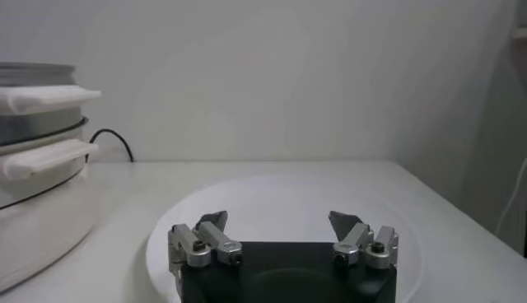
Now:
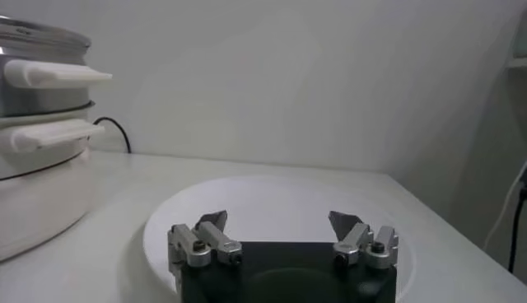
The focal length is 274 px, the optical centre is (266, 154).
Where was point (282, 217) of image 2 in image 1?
[286, 218]
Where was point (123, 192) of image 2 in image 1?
[127, 204]
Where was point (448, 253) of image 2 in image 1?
[458, 241]
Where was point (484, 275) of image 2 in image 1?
[497, 263]
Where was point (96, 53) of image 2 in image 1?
[89, 66]
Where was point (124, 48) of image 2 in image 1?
[116, 58]
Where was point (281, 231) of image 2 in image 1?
[285, 233]
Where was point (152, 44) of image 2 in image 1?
[143, 51]
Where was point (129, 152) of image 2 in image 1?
[132, 161]
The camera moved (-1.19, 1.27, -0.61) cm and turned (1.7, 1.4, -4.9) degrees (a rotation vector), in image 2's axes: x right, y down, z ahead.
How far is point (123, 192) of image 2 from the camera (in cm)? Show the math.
Same point in image 1: (127, 204)
Lens distortion: small
Without the rotation = (127, 204) rotated by (-1.7, -1.4, 4.9) degrees = (114, 201)
Disparity in x = 114 - 123 = -9 px, too small to triangulate
Estimated depth ~ 43.9 cm
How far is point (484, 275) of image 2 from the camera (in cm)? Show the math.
Same point in image 1: (497, 263)
Lens distortion: small
Without the rotation = (497, 263) rotated by (-1.7, -1.4, 4.9) degrees = (478, 289)
Disparity in y = 289 - 275 = 14 px
Pixels from centre = 289 - 154 = 135 px
Depth = (focal length * move down - pixels from centre * move ahead) / disparity = (274 * 1.27 - 135 * (-0.61)) / 14 = (347.98 - (-82.35)) / 14 = 430.33 / 14 = 30.7 cm
